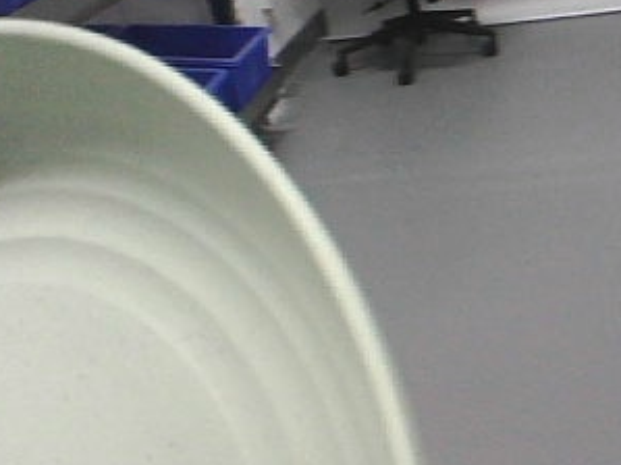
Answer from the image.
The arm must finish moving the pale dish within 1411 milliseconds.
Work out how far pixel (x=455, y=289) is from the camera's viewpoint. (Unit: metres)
It's about 2.18 m away.

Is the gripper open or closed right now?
I can't tell, because no gripper fingers are visible in the photo.

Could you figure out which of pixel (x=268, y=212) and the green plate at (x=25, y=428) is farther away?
The green plate at (x=25, y=428), I'd say.

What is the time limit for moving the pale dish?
The time limit is 1411 milliseconds.

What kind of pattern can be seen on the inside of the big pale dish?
Concentric curved ridges

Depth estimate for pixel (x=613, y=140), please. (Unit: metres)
2.66 m.

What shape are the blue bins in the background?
Rectangular, with open tops

